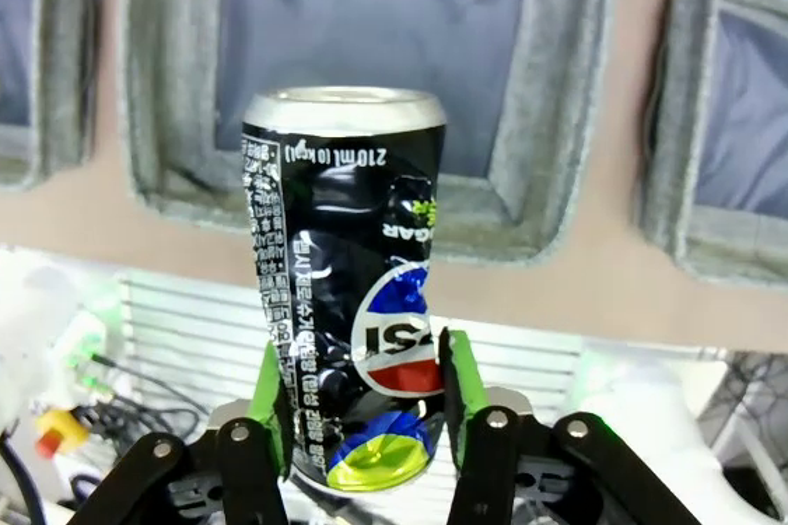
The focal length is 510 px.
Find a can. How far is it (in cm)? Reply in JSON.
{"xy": [343, 160], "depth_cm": 10.0}
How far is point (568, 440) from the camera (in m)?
0.093
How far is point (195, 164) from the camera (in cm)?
37.2
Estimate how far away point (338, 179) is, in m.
0.102
